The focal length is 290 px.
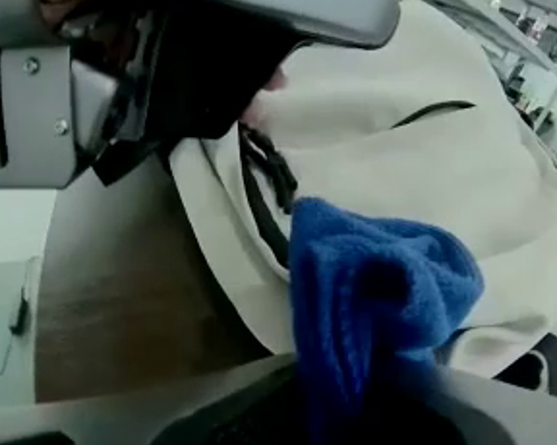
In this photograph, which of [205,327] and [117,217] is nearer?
[205,327]

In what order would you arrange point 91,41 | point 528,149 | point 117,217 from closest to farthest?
point 91,41 → point 117,217 → point 528,149

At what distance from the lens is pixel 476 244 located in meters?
0.150

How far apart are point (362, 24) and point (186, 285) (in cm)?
15.0

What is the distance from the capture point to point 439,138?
170 millimetres

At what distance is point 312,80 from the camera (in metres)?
0.199

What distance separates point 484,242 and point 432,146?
7.2cm

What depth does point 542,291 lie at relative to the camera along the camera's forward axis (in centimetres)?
11.5

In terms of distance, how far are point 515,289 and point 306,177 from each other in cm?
13.0

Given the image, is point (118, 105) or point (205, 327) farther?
point (205, 327)

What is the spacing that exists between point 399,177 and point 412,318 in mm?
108

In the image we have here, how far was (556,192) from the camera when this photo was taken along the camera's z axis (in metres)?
0.184

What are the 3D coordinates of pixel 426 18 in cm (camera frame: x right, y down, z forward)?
(14.5, -21.4, 23.5)

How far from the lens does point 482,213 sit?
160 millimetres

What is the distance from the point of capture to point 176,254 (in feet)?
0.561

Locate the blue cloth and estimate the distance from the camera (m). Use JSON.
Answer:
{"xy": [368, 291], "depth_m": 0.085}

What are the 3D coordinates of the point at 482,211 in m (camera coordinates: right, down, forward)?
(0.132, -0.006, 0.160)

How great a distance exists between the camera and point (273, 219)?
0.155m
